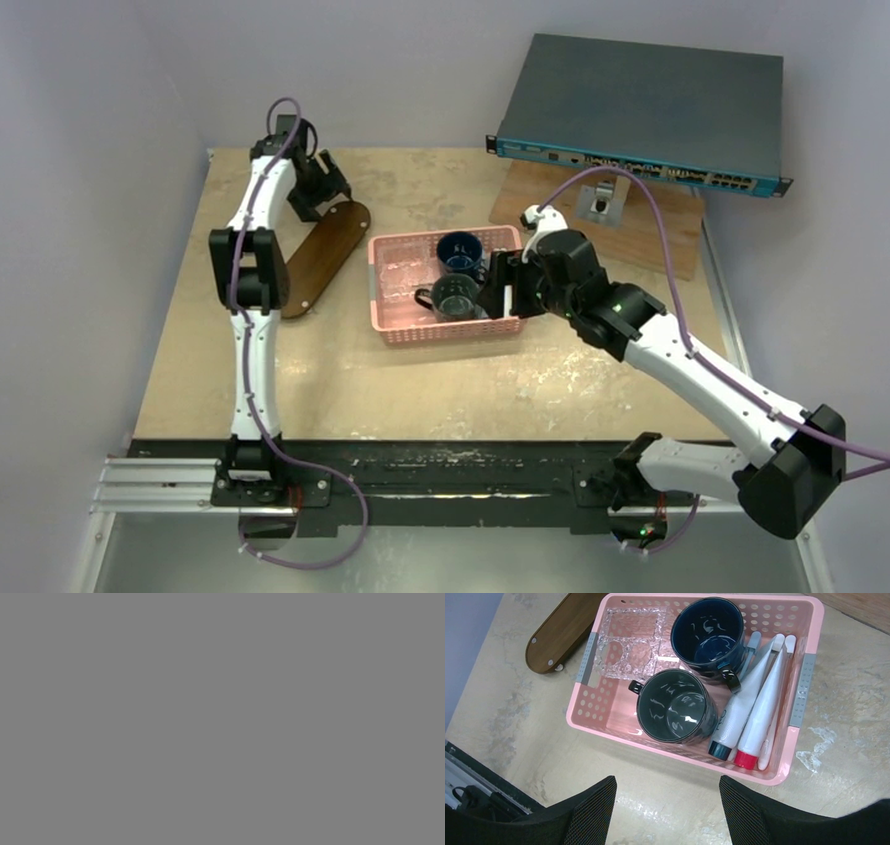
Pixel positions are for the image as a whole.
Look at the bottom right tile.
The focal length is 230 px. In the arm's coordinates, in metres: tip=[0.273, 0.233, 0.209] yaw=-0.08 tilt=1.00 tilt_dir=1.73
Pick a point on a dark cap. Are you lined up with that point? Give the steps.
Dark cap: at (719, 751)
Spot straight below the gripper: (716, 774)
Gap right in the picture: about 0.012 m
Gap up in the picture: about 0.031 m
Picture right, in the arm's axes = (cos(yaw), sin(yaw)) = (cos(-0.08), sin(-0.08)) = (0.997, -0.080)
Picture up, in the arm's axes = (-sin(yaw), cos(yaw)) = (0.080, 0.997)
Move = gap right * picture right + gap up * picture up = 0.012 * (0.997, -0.080) + 0.031 * (0.080, 0.997) = (0.014, 0.030) m
Goal = tip + move = (0.273, 0.233) + (0.014, 0.030) = (0.287, 0.263) m
Length of the move = sqrt(0.014^2 + 0.030^2) = 0.033 m
Lined up (within 0.02 m)? 0.033 >= 0.02, so no
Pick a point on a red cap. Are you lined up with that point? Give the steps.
Red cap: at (746, 760)
Spot straight below the gripper: (716, 774)
Gap right in the picture: about 0.043 m
Gap up in the picture: about 0.017 m
Picture right, in the arm's axes = (cos(yaw), sin(yaw)) = (cos(-0.08), sin(-0.08)) = (0.997, -0.080)
Picture up, in the arm's axes = (-sin(yaw), cos(yaw)) = (0.080, 0.997)
Move = gap right * picture right + gap up * picture up = 0.043 * (0.997, -0.080) + 0.017 * (0.080, 0.997) = (0.044, 0.014) m
Goal = tip + move = (0.273, 0.233) + (0.044, 0.014) = (0.317, 0.247) m
Length of the move = sqrt(0.044^2 + 0.014^2) = 0.046 m
Lined up (within 0.02 m)? 0.046 >= 0.02, so no
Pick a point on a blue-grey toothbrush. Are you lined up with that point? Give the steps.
Blue-grey toothbrush: at (754, 641)
Spot straight below the gripper: (716, 774)
Gap right in the picture: about 0.067 m
Gap up in the picture: about 0.181 m
Picture right, in the arm's axes = (cos(yaw), sin(yaw)) = (cos(-0.08), sin(-0.08)) = (0.997, -0.080)
Picture up, in the arm's axes = (-sin(yaw), cos(yaw)) = (0.080, 0.997)
Move = gap right * picture right + gap up * picture up = 0.067 * (0.997, -0.080) + 0.181 * (0.080, 0.997) = (0.081, 0.175) m
Goal = tip + move = (0.273, 0.233) + (0.081, 0.175) = (0.354, 0.408) m
Length of the move = sqrt(0.081^2 + 0.175^2) = 0.193 m
Lined up (within 0.02 m)? 0.193 >= 0.02, so no
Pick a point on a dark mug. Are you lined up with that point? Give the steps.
Dark mug: at (673, 706)
Spot straight below the gripper: (716, 774)
Gap right in the picture: about -0.056 m
Gap up in the picture: about 0.104 m
Picture right, in the arm's axes = (cos(yaw), sin(yaw)) = (cos(-0.08), sin(-0.08)) = (0.997, -0.080)
Picture up, in the arm's axes = (-sin(yaw), cos(yaw)) = (0.080, 0.997)
Move = gap right * picture right + gap up * picture up = -0.056 * (0.997, -0.080) + 0.104 * (0.080, 0.997) = (-0.048, 0.108) m
Goal = tip + move = (0.273, 0.233) + (-0.048, 0.108) = (0.225, 0.341) m
Length of the move = sqrt((-0.048)^2 + 0.108^2) = 0.118 m
Lined up (within 0.02 m)? 0.118 >= 0.02, so no
